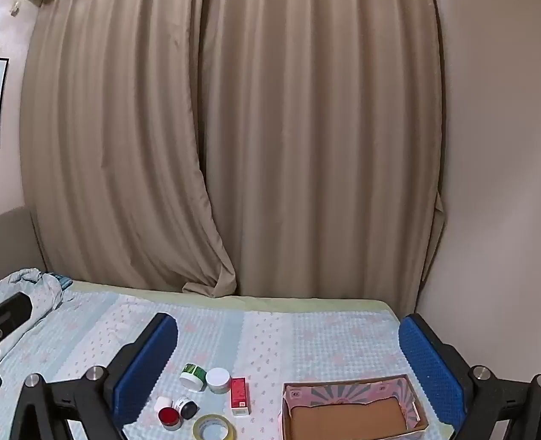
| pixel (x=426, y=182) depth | 84.1 cm |
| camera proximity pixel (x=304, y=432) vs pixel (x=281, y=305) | Pixel (x=304, y=432) |
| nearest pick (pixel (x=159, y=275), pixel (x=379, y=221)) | Pixel (x=379, y=221) |
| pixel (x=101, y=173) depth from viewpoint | 91.1 cm |
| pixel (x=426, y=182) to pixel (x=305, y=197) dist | 46.0 cm |
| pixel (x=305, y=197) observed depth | 93.5 cm |
